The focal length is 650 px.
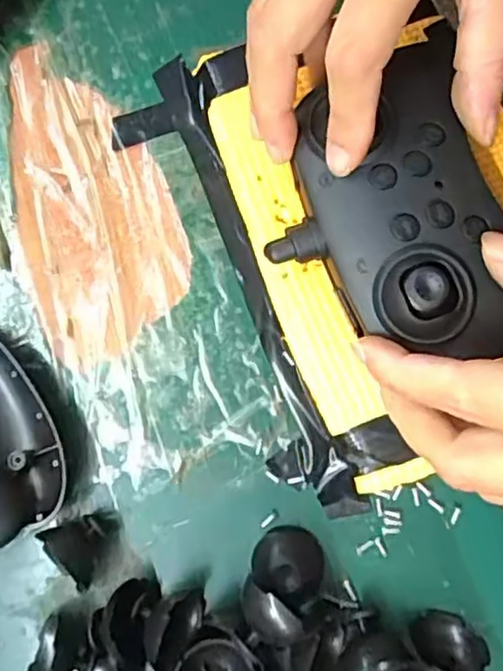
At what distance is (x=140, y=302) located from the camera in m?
0.279

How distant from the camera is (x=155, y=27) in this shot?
11.69 inches

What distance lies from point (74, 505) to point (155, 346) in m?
0.067

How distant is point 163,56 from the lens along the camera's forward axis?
0.966 ft

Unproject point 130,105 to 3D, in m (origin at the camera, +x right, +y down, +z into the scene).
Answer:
(-0.056, -0.107, 0.293)

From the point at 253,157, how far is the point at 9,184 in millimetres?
113

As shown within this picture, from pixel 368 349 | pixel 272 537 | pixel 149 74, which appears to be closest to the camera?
pixel 368 349

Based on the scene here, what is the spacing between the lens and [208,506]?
0.880ft

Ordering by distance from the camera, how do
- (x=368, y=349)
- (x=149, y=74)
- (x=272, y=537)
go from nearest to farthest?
(x=368, y=349) → (x=272, y=537) → (x=149, y=74)

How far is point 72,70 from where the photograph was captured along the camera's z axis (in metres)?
0.297

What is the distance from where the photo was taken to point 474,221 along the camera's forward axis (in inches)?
8.73

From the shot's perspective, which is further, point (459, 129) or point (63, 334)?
point (63, 334)

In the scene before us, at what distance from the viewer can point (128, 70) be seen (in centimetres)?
29.4

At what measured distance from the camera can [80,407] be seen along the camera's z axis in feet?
0.909

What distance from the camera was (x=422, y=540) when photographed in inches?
10.30

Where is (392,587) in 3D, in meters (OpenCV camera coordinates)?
(0.052, 0.090, 0.261)

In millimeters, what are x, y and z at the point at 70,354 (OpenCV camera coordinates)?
(-75, 6, 280)

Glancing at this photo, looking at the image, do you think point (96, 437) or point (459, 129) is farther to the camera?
point (96, 437)

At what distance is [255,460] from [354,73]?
153 millimetres

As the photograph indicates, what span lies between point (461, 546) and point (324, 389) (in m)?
0.077

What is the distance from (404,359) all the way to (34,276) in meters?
0.164

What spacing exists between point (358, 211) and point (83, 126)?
0.143m
